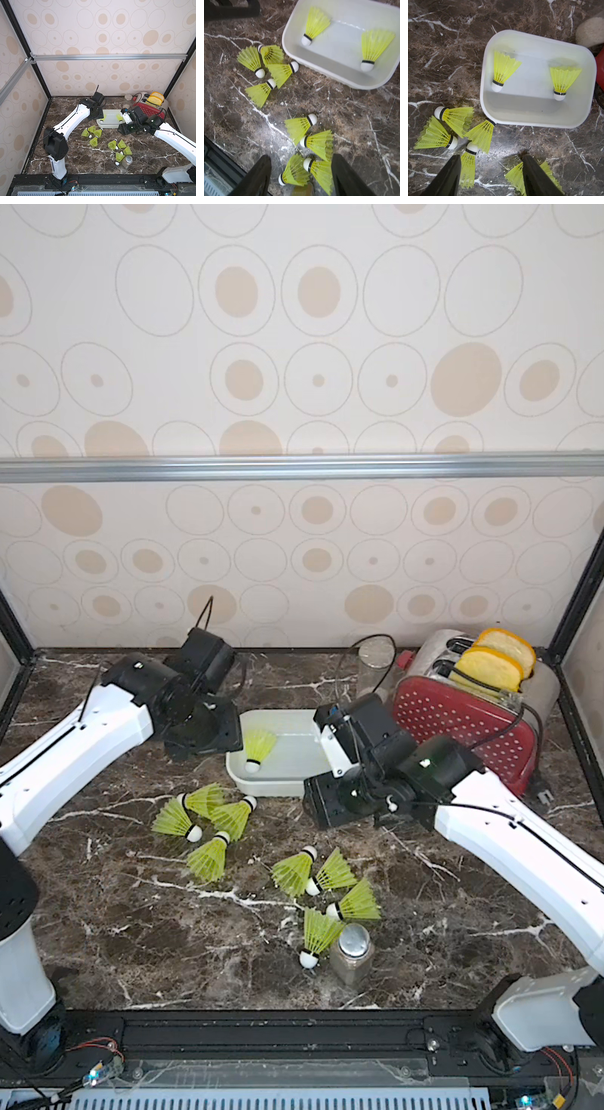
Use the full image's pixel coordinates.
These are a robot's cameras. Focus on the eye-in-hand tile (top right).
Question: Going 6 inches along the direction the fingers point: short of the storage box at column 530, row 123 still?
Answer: No.

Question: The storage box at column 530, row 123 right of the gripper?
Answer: Yes.

